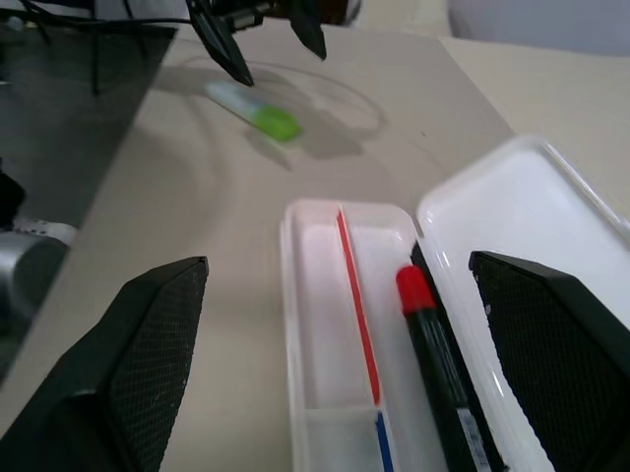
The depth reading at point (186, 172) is 314 mm.
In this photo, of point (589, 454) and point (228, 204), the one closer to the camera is point (589, 454).
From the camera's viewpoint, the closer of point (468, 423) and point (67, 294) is point (468, 423).
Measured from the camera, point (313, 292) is 244 mm away.
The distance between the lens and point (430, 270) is 249 mm.
